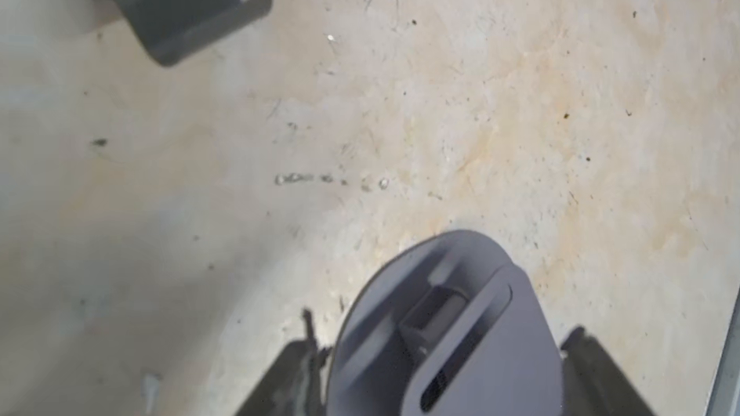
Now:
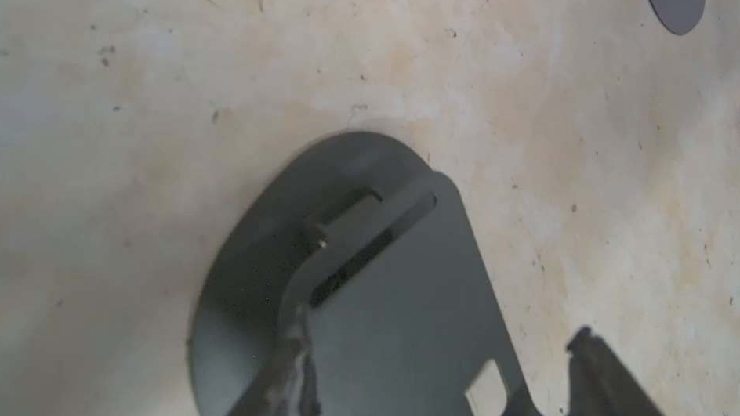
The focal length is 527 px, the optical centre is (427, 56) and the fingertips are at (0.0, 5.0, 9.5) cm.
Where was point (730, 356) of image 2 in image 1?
[634, 63]
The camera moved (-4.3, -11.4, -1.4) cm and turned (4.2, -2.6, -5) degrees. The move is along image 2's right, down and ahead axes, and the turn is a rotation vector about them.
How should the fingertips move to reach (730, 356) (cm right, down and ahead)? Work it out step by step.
Same point in image 1: (634, 63)
Lens distortion: small, but non-square pixels can throw off triangulation
Estimated depth ≈ 27.6 cm
Right of the camera ≈ 15.8 cm
Down from the camera ≈ 14.6 cm
From the fingertips = (right, down, depth) - fingertips = (15.8, 14.6, 27.6) - (0.0, 5.0, 9.5) = (15.8, 9.6, 18.1) cm
Between the fingers? no
